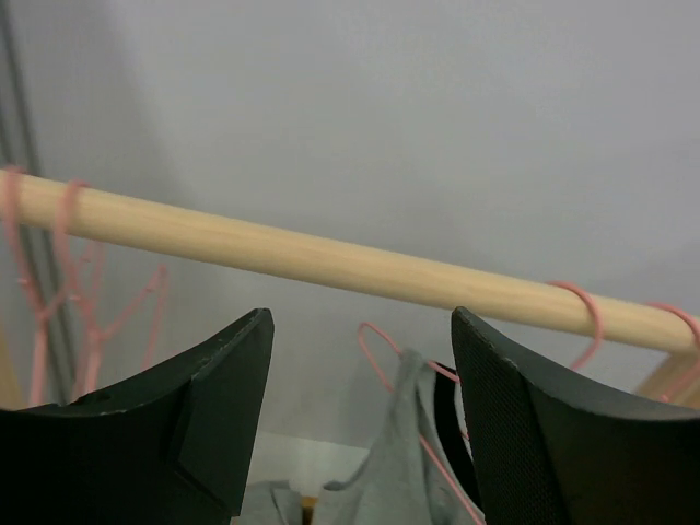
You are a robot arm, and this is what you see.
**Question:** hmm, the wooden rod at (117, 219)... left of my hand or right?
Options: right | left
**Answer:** left

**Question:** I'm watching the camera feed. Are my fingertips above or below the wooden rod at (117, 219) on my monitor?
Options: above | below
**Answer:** below

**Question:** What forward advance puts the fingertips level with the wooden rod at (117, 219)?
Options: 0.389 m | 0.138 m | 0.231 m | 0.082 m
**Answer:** 0.082 m

